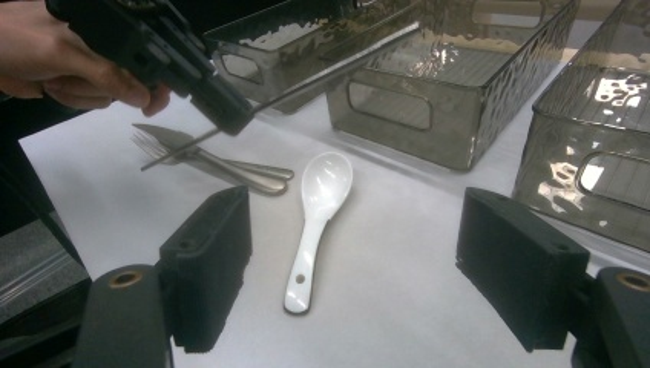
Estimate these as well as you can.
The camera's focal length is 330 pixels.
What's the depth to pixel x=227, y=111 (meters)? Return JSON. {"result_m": 0.233}
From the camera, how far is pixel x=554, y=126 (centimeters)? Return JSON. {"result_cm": 19.0}
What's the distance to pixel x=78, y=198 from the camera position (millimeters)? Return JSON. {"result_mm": 327}
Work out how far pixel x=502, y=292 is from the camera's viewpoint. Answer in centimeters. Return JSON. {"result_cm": 8.5}
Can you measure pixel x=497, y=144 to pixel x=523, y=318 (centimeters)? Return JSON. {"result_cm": 25.1}
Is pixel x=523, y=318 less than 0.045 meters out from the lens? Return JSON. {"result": false}
